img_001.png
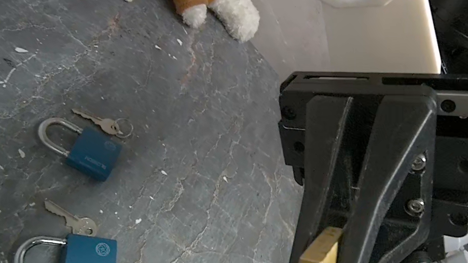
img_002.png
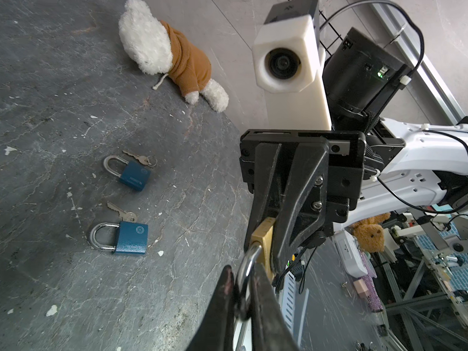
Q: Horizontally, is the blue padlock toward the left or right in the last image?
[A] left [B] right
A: A
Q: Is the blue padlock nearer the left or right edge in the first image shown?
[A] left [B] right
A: A
